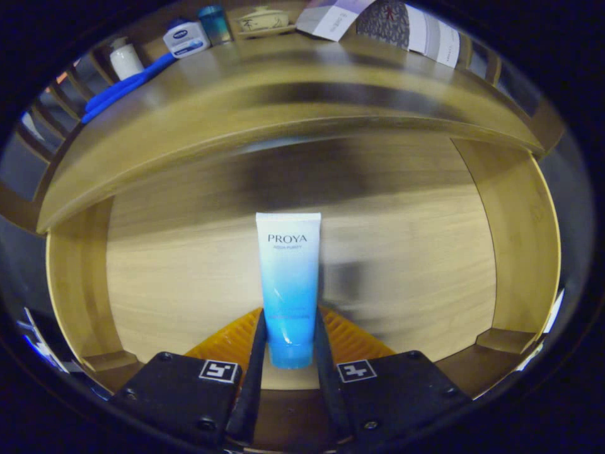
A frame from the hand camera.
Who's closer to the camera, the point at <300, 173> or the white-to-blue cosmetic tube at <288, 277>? The white-to-blue cosmetic tube at <288, 277>
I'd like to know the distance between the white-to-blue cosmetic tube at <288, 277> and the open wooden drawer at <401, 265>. 9.9 cm
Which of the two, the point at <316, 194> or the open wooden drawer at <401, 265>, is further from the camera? The point at <316, 194>
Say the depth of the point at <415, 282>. 14.8 cm
